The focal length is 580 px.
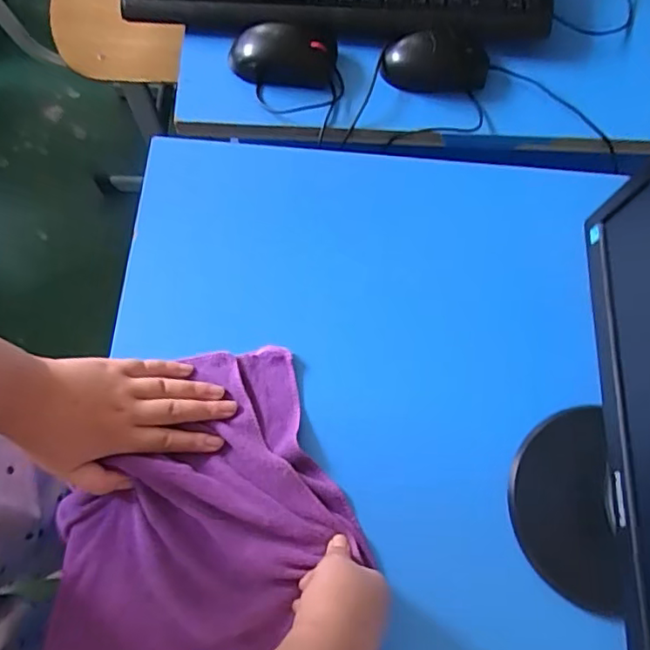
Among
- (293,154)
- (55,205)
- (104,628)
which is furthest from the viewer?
(55,205)

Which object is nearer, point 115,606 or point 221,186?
point 115,606

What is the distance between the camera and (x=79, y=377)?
0.449 m

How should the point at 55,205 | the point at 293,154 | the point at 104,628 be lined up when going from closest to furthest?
the point at 104,628
the point at 293,154
the point at 55,205

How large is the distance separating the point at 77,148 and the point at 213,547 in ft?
4.125

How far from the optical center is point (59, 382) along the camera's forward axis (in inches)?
17.24

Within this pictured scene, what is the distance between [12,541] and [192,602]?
0.637 ft

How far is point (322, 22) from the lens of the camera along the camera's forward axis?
23.39 inches

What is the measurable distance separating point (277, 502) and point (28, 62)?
1517mm

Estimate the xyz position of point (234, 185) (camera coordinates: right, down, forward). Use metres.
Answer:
(-0.098, -0.152, 0.631)

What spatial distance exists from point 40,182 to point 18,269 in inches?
8.56

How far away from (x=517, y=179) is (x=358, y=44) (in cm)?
22.4

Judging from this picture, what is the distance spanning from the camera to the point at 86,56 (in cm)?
101.3

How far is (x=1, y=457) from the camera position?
1.763 feet

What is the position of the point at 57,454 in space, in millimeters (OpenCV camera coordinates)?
(-201, 97, 436)

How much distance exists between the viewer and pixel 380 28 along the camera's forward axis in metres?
0.609

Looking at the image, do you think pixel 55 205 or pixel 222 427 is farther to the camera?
pixel 55 205

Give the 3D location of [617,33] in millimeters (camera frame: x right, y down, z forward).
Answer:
(324, -323, 644)

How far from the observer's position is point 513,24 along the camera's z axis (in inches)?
23.58

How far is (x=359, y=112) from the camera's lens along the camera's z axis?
605mm

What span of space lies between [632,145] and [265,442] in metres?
0.481

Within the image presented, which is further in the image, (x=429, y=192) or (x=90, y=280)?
(x=90, y=280)

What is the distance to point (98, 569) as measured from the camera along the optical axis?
1.487 ft
